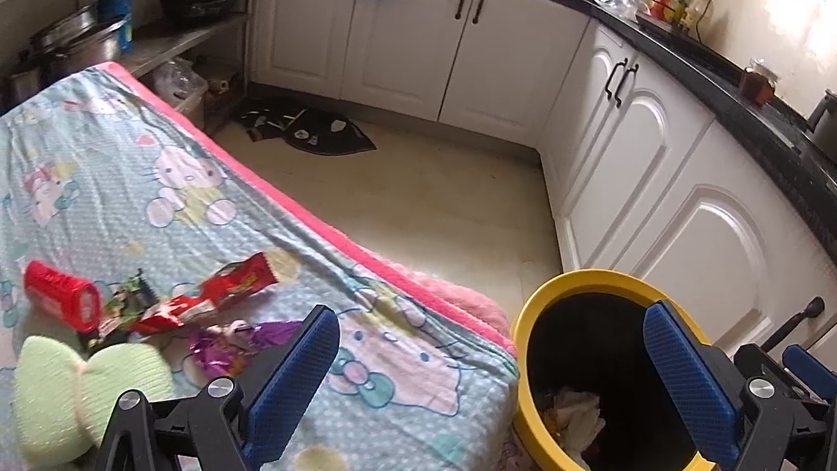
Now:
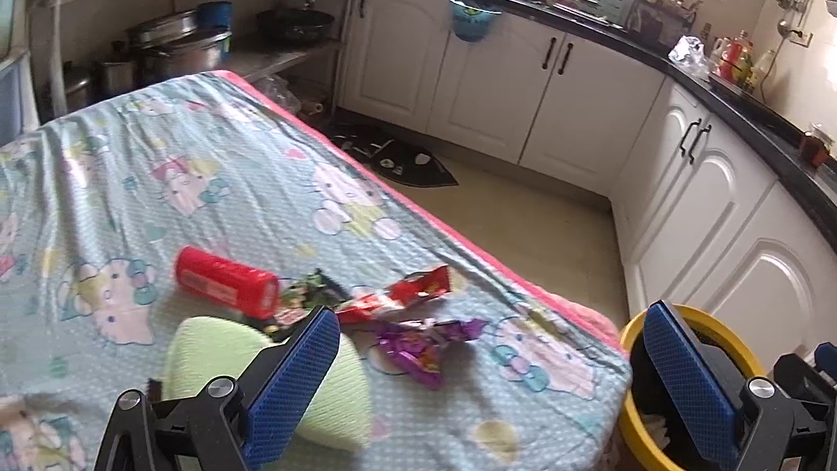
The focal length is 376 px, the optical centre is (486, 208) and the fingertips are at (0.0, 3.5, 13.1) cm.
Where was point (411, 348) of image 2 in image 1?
[221, 358]
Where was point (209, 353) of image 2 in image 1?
[32, 376]
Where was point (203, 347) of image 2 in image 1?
[28, 369]
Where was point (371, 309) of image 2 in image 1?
[178, 314]
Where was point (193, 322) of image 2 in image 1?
[27, 342]
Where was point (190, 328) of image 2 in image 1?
[22, 349]
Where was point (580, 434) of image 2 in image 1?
[435, 462]
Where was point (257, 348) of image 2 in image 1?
[67, 367]
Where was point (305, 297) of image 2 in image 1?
[124, 304]
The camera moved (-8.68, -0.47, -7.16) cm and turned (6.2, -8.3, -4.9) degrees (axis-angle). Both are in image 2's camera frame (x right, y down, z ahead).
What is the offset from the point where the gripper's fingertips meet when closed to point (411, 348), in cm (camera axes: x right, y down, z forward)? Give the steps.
Match in image 1: (221, 358)
Lens distortion: too large to triangulate
Depth by eye ≈ 25.2 cm
Right of the camera ≈ -5.3 cm
Down from the camera ≈ 10.0 cm
Offset = (right, down, depth) - fingertips = (-5.3, 10.0, 25.2) - (0.0, 3.5, 13.1) = (-5.3, 6.5, 12.1) cm
If I closed now, would that point be between the fingertips? no
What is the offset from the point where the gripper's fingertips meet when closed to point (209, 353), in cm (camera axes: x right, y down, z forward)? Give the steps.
Match in image 1: (32, 376)
Lens distortion: too large to triangulate
Depth by eye ≈ 16.2 cm
Right of the camera ≈ -16.1 cm
Down from the camera ≈ 8.4 cm
Offset = (right, down, depth) - fingertips = (-16.1, 8.4, 16.2) - (0.0, 3.5, 13.1) = (-16.1, 4.9, 3.1) cm
If I closed now, would that point be between the fingertips? no
